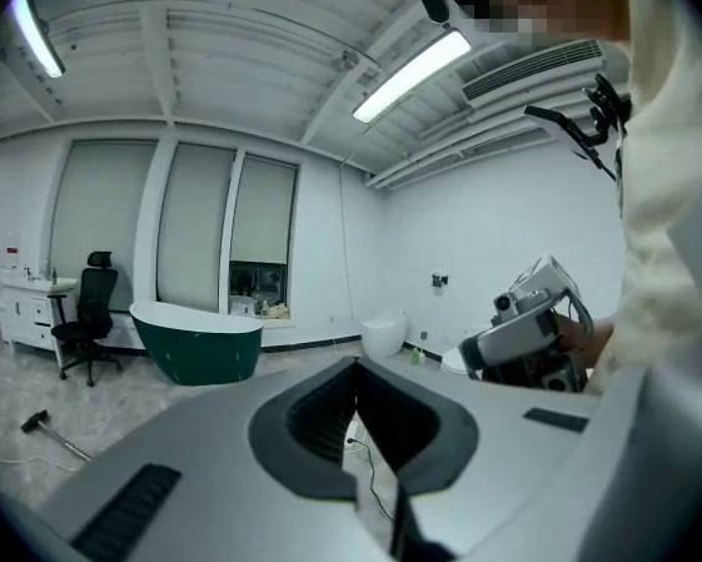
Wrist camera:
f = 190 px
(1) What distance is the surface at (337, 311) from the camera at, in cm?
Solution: 272.1 centimeters.
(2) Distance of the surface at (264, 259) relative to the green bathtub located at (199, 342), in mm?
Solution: 1322 millimeters.
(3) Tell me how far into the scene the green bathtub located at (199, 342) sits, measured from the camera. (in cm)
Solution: 128.0 centimeters.
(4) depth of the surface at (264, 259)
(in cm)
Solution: 233.8 centimeters.
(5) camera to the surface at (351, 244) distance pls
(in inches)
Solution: 108.4 inches.
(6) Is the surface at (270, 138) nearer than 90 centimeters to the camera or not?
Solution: No.
